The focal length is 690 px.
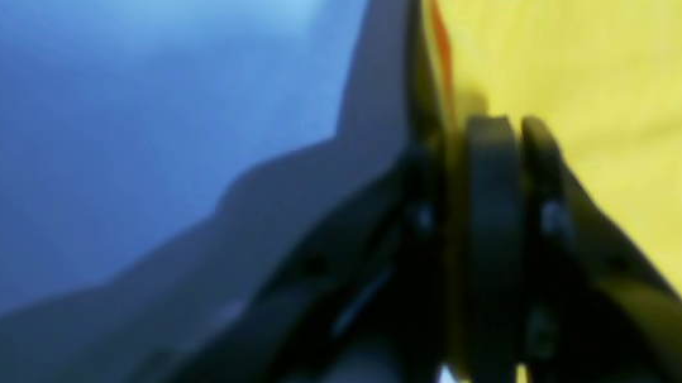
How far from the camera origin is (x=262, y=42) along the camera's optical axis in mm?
129

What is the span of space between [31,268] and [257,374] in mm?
67

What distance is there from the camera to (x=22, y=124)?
0.12 meters

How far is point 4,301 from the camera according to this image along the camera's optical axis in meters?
0.12

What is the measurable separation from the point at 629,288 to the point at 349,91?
0.07 metres

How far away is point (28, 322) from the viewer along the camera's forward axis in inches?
4.83

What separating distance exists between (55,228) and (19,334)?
18mm

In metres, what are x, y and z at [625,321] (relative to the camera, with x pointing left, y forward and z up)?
(-0.031, 0.071, -0.014)

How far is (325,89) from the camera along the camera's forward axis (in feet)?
0.43

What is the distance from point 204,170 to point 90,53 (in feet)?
0.09

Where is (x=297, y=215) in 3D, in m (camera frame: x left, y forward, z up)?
(0.007, 0.130, -0.004)

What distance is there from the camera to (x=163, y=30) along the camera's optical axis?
0.412ft

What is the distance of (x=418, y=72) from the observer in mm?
133

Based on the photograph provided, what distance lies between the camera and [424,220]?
9.6cm

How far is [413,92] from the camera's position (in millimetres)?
133

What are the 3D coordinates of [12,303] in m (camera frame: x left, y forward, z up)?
(0.051, 0.122, -0.018)

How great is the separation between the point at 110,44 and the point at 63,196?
2.6cm
